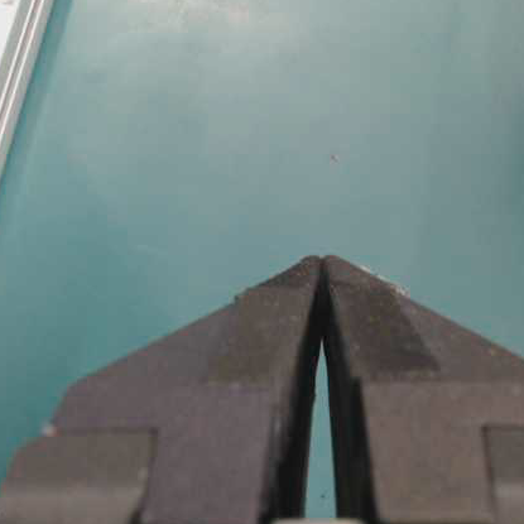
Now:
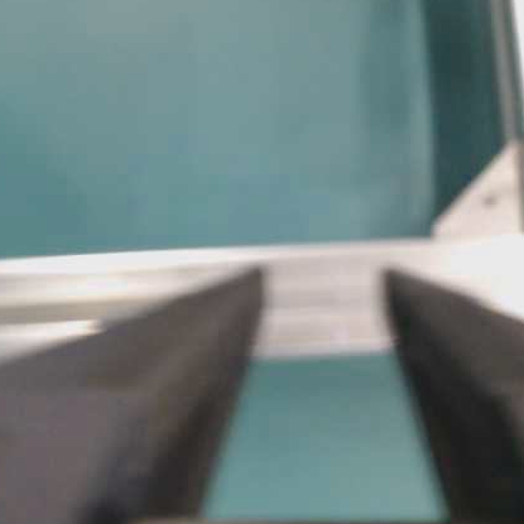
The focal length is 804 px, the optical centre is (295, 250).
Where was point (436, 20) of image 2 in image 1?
out of view
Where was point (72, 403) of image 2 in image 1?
on the gripper
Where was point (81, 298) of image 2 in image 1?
out of view
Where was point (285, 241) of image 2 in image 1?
out of view
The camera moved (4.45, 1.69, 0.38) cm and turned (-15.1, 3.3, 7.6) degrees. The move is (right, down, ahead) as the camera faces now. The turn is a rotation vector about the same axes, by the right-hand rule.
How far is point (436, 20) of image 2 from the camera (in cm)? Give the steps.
Match in image 1: out of view, so can't triangulate
Estimated depth ≈ 27.3 cm
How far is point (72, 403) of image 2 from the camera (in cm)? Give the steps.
Match in image 1: it moves with the camera, so can't triangulate
Estimated depth ≈ 7.7 cm
